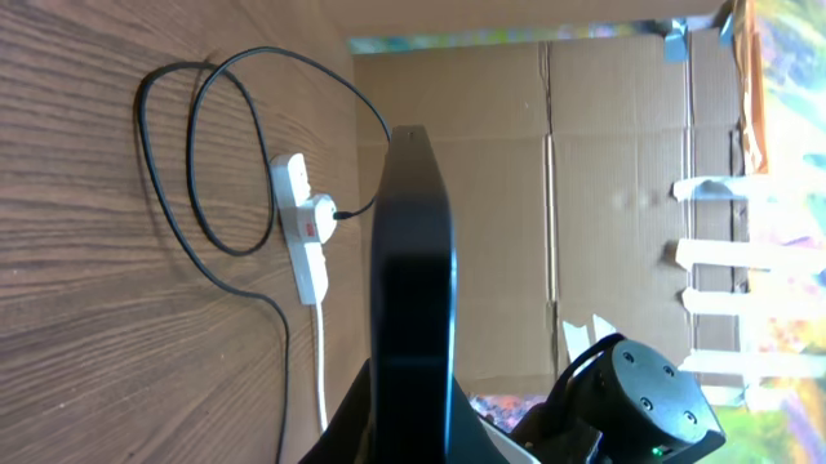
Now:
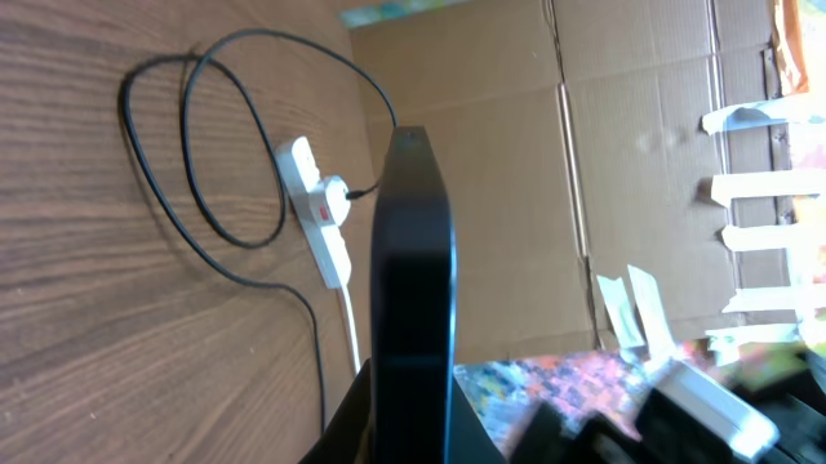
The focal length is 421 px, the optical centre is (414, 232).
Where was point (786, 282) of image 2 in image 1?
[736, 348]
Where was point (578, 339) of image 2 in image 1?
[539, 382]
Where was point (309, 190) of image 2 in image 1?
[298, 204]
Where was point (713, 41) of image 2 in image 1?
[688, 116]
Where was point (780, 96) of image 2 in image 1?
[743, 174]
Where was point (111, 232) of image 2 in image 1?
[109, 224]
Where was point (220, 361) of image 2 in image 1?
[191, 364]
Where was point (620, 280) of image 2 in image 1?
[584, 328]
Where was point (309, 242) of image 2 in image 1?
[291, 256]
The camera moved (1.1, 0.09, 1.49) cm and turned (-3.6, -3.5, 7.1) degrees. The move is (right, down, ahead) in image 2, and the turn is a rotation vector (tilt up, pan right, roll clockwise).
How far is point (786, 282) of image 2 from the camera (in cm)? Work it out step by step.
Match in image 1: (736, 348)
Lens distortion: small
Corrected for the turn = (736, 348) rotated by (3.6, 3.5, -7.1) degrees = (785, 282)
Disparity in x = 785 - 786 = -1 px, too small to triangulate
Depth ≈ 89.3 cm
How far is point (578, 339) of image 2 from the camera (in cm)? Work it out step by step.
Match in image 1: (539, 382)
Lens distortion: small
Corrected for the turn = (539, 382) rotated by (3.6, 3.5, -7.1) degrees = (581, 338)
Disparity in x = 581 - 578 = 3 px, too small to triangulate
Depth ≈ 96.3 cm
